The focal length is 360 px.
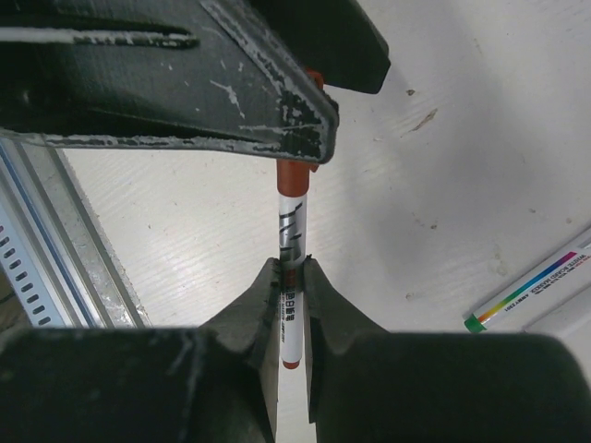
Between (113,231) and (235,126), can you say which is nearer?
(235,126)

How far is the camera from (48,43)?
0.268 feet

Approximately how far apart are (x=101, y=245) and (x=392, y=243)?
0.715 feet

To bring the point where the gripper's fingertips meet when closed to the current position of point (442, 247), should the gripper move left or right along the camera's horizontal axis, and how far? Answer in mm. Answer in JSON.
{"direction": "right", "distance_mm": 81}

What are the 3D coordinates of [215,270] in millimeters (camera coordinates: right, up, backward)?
(-55, -32, -244)

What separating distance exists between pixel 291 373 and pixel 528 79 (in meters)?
0.216

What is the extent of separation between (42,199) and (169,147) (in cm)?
26.5

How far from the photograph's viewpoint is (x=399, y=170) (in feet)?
0.642

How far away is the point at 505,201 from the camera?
182 millimetres

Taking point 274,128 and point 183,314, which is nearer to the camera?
point 274,128

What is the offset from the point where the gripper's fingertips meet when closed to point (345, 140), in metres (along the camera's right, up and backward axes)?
(0.029, 0.064, -0.052)

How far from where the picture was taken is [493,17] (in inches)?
6.68

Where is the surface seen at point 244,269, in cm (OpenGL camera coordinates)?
(-3.5, -3.0, -23.7)

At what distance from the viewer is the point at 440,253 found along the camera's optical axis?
7.75 inches

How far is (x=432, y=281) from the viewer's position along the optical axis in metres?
0.201

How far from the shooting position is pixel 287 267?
0.452 ft

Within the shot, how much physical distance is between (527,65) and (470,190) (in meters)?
0.064

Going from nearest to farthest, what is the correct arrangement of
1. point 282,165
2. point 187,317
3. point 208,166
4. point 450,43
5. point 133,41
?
point 133,41 → point 282,165 → point 450,43 → point 208,166 → point 187,317

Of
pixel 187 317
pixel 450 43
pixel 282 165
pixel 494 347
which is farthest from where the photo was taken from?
pixel 187 317

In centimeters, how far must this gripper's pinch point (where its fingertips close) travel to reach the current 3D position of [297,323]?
2.5

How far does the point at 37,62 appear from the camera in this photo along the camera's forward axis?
8.4 centimetres

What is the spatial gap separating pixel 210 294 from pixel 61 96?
0.591ft

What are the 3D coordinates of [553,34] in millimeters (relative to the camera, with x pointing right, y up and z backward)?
(118, 87, -164)

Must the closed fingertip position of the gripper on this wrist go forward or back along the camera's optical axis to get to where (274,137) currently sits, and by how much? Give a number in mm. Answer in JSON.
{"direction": "back", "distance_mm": 69}

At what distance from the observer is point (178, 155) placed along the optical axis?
0.236m

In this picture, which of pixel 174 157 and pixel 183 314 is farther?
pixel 183 314

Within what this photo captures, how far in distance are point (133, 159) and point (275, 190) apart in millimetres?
107
